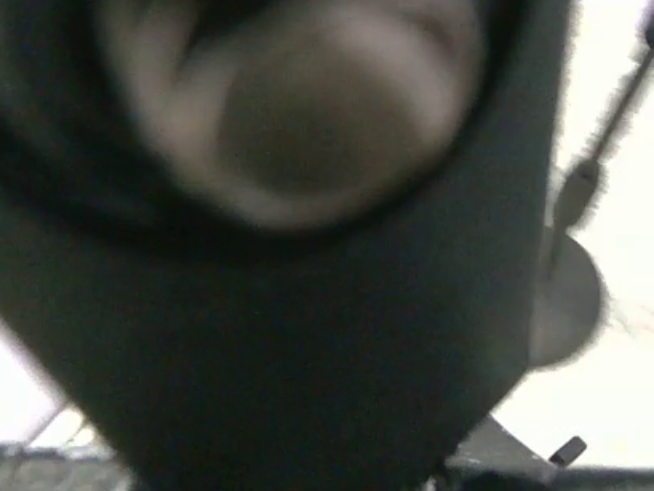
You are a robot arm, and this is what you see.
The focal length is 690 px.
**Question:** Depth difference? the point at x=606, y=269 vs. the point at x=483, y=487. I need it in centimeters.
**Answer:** The point at x=606, y=269 is more remote from the camera than the point at x=483, y=487 by 44.8 cm.

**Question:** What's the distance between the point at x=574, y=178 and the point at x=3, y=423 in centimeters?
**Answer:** The 3D distance between the point at x=574, y=178 and the point at x=3, y=423 comes to 35.5 cm.

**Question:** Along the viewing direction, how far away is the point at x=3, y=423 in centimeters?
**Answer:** The point at x=3, y=423 lies at roughly 42.6 cm from the camera.

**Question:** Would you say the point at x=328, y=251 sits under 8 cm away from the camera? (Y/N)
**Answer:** Y

